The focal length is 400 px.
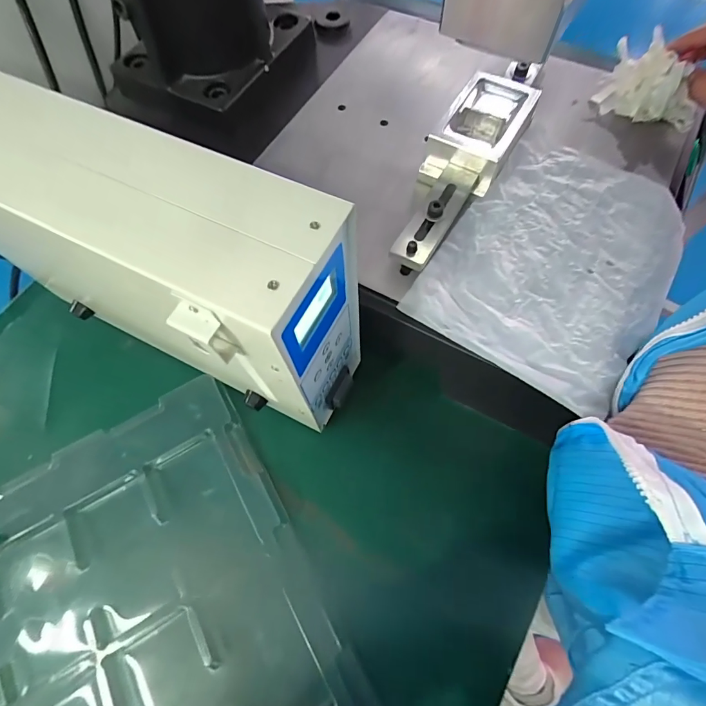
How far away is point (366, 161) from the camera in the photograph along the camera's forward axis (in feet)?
1.28

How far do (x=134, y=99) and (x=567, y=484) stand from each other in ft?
1.78

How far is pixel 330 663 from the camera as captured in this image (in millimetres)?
293

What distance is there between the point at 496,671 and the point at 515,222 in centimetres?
35.9

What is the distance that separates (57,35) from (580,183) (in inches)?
20.45

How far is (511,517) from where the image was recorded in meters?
0.33

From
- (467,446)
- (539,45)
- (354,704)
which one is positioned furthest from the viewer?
(539,45)

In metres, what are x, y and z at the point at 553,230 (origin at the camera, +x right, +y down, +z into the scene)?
(0.173, -0.106, 0.343)

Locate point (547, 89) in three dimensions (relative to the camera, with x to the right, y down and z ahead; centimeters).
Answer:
(19.2, -25.9, 39.2)

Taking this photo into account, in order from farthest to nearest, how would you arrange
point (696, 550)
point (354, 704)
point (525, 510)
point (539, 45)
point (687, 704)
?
point (539, 45) → point (525, 510) → point (354, 704) → point (696, 550) → point (687, 704)

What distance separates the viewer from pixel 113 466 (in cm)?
34.8

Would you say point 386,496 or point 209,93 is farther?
point 209,93

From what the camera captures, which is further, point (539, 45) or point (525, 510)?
point (539, 45)

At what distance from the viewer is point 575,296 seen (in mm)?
321

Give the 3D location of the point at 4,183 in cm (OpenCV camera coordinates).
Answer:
(-18.8, -9.1, 21.4)

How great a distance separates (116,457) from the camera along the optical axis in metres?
0.35

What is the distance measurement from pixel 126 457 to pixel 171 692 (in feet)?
0.63

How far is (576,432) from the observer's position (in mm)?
274

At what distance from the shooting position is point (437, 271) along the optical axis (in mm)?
331

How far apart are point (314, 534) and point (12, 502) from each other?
0.842 feet

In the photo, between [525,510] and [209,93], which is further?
[209,93]

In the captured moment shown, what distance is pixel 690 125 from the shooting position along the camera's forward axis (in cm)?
37.8

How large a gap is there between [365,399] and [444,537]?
5.44 inches
